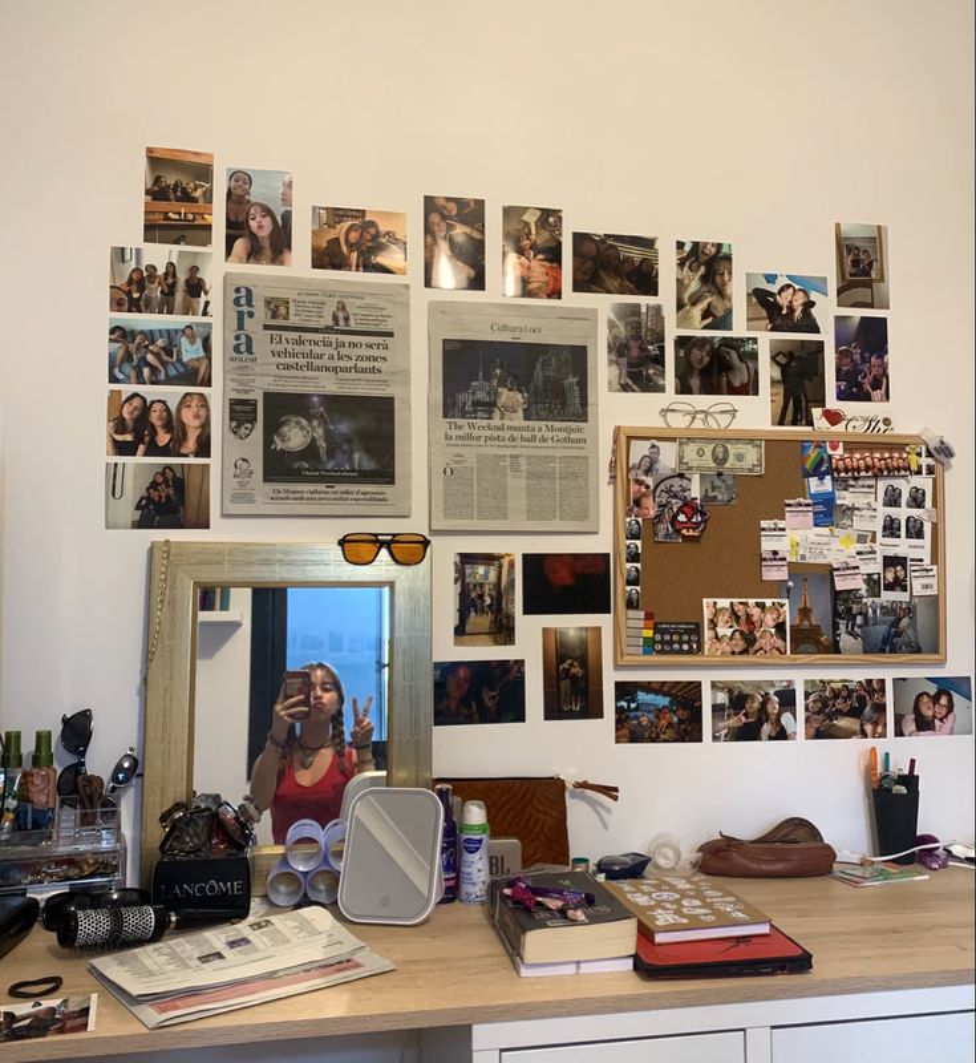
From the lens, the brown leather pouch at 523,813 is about 2.24 m away.
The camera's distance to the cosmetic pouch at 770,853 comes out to 2.25 m.
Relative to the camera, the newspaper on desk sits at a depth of 1.87 m.
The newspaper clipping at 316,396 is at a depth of 2.27 m.
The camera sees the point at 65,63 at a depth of 2.23 m.
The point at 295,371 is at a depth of 2.27 m.
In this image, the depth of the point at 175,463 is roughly 2.22 m.
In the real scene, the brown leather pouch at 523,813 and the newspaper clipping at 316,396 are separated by 0.71 m, point to point.
